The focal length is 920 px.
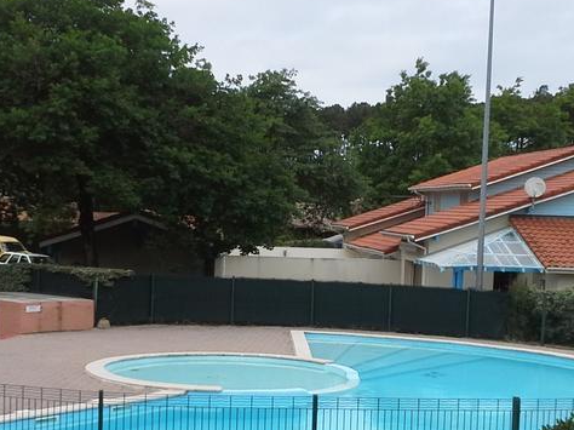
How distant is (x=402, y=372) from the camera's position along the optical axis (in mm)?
25237

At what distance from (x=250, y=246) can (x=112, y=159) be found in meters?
6.05

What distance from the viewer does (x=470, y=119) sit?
56191mm

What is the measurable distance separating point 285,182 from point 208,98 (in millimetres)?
4079

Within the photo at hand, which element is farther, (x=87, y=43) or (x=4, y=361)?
(x=87, y=43)

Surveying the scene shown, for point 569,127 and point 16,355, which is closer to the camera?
point 16,355

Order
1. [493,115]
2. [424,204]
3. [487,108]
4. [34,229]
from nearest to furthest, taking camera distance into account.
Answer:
[487,108] → [34,229] → [424,204] → [493,115]

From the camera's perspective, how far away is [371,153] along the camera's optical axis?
60.5 m

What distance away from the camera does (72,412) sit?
16208mm

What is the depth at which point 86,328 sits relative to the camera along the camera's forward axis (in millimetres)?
29215

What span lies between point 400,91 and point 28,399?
147ft

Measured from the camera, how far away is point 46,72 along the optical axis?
31140mm

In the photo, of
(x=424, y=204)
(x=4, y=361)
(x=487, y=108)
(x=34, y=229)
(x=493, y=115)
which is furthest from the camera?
(x=493, y=115)

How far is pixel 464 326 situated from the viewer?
1176 inches

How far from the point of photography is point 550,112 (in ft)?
215

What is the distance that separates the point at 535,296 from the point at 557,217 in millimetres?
6274

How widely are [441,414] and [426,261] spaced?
549 inches

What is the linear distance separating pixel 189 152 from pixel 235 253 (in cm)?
1036

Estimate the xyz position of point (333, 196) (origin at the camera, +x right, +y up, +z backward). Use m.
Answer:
(2.81, 1.06, -55.15)

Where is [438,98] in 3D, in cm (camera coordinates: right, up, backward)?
(934, 709, -5666)

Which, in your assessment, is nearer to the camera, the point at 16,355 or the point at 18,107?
the point at 16,355

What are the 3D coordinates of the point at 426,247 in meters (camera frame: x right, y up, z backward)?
(5.16, -1.21, -33.59)

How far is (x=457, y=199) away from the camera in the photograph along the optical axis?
132 feet
